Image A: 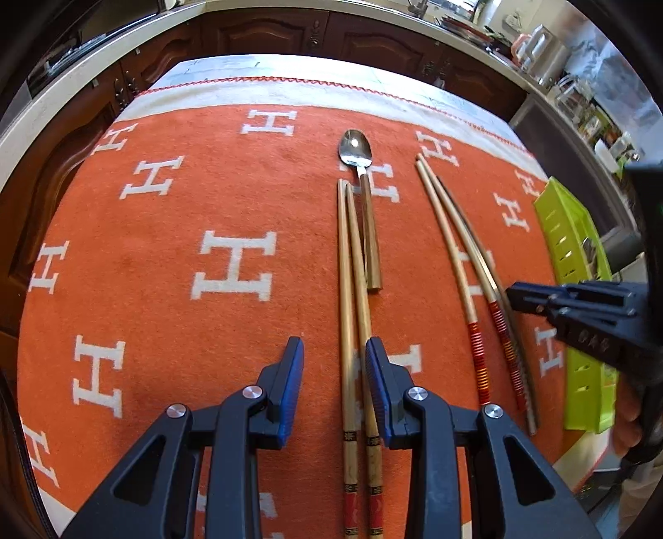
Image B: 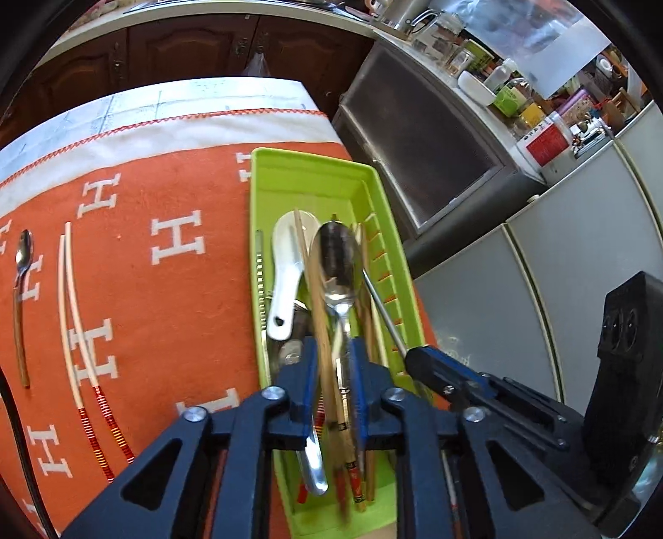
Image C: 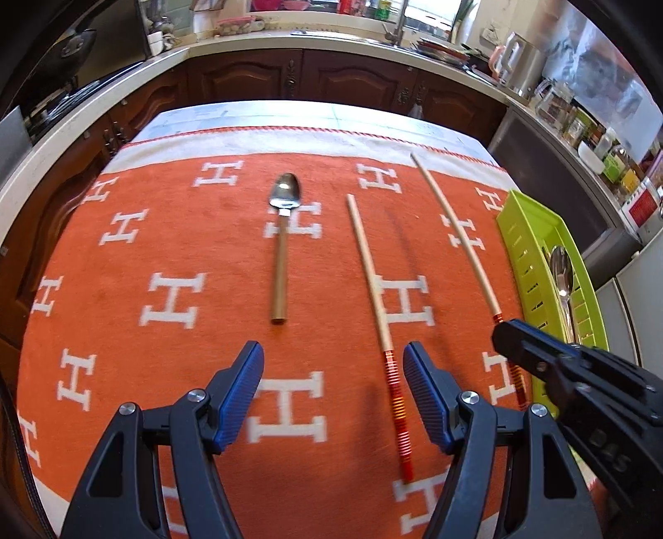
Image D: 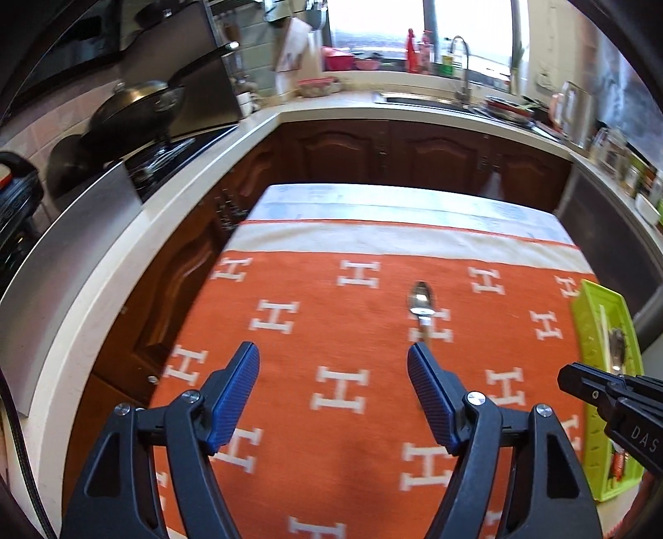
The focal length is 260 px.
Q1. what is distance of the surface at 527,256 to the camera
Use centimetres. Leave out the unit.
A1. 32

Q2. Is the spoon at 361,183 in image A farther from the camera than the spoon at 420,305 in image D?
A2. no

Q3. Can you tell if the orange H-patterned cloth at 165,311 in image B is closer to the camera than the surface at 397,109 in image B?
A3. yes

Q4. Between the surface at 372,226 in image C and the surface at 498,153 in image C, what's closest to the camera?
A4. surface at 372,226 in image C

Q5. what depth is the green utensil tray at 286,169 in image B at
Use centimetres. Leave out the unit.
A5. 21

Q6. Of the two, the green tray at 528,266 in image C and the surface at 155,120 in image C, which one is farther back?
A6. surface at 155,120 in image C

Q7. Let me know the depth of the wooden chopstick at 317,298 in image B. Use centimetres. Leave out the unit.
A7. 18

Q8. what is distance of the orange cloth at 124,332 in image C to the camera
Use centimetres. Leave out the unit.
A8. 14

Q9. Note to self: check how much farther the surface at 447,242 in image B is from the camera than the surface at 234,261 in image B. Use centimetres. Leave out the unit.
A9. 42

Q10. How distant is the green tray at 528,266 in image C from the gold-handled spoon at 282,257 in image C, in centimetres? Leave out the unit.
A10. 23

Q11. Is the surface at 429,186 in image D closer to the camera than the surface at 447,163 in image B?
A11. no

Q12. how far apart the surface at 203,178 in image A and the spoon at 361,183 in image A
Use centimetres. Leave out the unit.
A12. 11

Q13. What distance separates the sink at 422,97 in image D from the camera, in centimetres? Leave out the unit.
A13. 90

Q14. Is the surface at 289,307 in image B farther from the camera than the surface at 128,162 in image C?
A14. no

